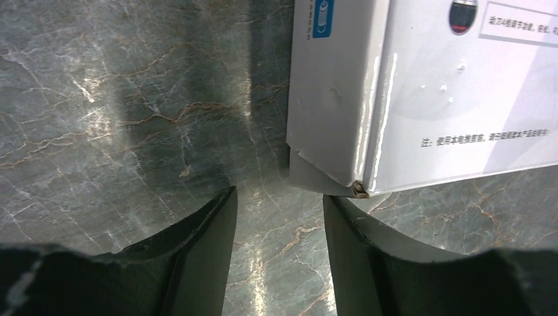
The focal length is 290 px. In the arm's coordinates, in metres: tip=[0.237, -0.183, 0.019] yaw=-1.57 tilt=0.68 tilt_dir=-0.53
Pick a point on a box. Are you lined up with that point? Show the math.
Box: pixel (423, 93)
Spot straight below the gripper: (271, 185)
Gap right in the picture ~ 0.033 m
Gap up in the picture ~ 0.054 m
Picture right, in the arm's axes = (cos(yaw), sin(yaw)) = (cos(-1.57), sin(-1.57)) = (0.001, -1.000)
Picture up, in the arm's axes = (-sin(yaw), cos(yaw)) = (1.000, 0.001)
Move = gap right * picture right + gap up * picture up = 0.033 * (0.001, -1.000) + 0.054 * (1.000, 0.001) = (0.054, -0.033) m
Target = tip + move = (0.237, -0.183) + (0.054, -0.033) = (0.291, -0.216) m
Distance to move = sqrt(0.054**2 + (-0.033)**2) = 0.063 m
Lined up (within 0.02 m)? 0.063 >= 0.02, so no
